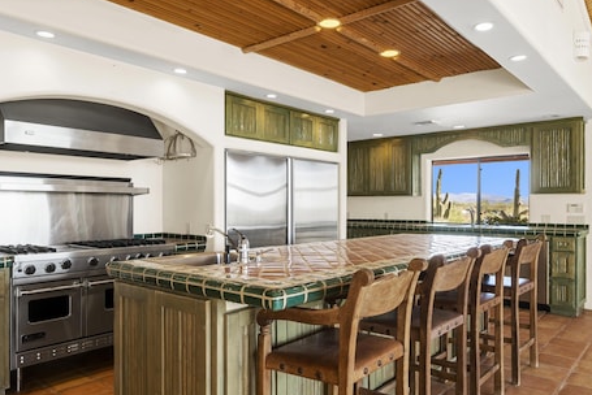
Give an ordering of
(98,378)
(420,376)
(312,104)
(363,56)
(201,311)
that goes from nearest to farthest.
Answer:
(201,311) → (420,376) → (98,378) → (363,56) → (312,104)

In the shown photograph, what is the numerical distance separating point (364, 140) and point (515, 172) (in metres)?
2.38

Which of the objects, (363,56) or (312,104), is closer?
(363,56)

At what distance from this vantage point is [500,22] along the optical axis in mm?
2649

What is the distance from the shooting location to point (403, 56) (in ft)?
13.6

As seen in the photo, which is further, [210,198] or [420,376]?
[210,198]

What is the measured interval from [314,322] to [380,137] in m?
5.76

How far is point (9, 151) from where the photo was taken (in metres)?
3.92

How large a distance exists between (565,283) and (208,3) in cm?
486

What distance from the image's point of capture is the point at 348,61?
4386mm

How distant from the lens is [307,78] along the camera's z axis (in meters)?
4.79

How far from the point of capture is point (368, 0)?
3.04 m

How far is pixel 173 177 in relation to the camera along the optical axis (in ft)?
15.7

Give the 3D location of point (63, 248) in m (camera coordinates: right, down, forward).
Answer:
(-1.81, 0.40, 3.76)

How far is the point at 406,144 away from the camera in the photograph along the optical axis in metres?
6.93

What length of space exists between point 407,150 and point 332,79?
234cm

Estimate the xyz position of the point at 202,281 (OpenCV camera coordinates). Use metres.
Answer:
(-0.36, 0.33, 1.83)

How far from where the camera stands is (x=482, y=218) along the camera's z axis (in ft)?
21.2

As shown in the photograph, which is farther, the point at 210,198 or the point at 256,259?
the point at 210,198

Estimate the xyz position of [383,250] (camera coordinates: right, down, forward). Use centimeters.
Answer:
(58, 35, 302)

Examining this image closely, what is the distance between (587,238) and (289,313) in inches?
200

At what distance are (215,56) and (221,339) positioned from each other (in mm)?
2743

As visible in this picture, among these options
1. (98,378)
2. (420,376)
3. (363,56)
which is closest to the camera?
(420,376)
